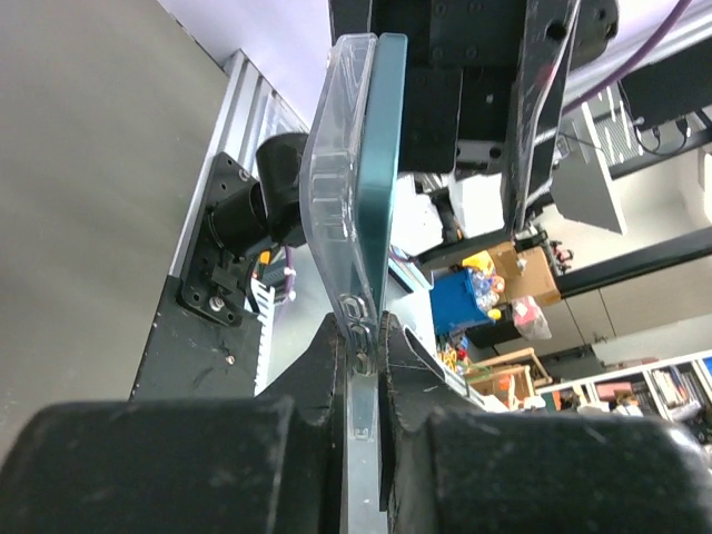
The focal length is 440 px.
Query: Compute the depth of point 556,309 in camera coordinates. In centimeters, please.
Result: The estimated depth of point 556,309 from the camera is 412 cm.
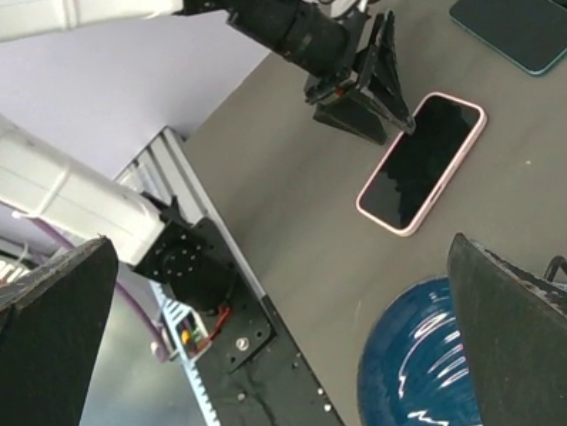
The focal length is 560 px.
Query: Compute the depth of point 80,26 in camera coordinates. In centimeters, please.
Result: The estimated depth of point 80,26 from the camera is 41 cm.
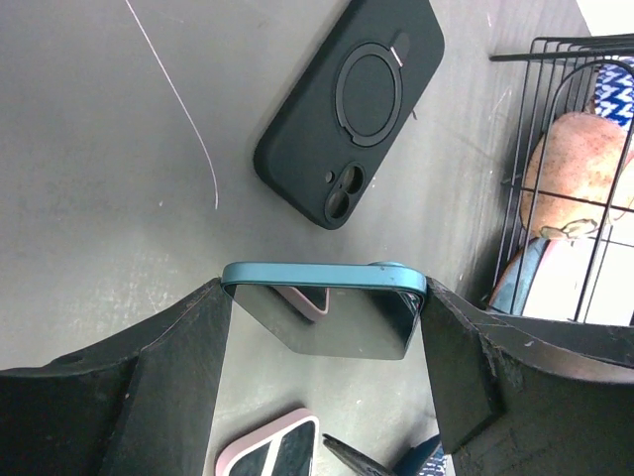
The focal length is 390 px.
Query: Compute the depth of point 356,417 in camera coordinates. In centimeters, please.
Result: The estimated depth of point 356,417 from the camera is 33 cm.
